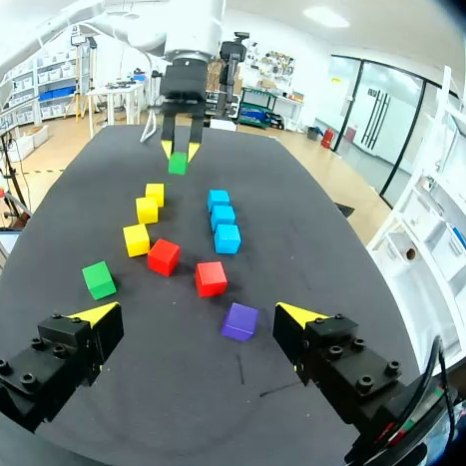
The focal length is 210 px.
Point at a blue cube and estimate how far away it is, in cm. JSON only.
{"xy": [227, 233], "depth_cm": 29.2}
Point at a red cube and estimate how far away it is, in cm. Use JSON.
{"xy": [212, 281], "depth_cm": 23.2}
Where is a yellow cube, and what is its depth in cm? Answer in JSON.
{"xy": [136, 234], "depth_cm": 26.5}
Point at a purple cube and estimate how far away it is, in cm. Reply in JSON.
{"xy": [240, 321], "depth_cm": 20.0}
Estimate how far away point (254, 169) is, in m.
0.525
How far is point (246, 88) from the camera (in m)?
3.417
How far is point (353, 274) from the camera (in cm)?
30.4
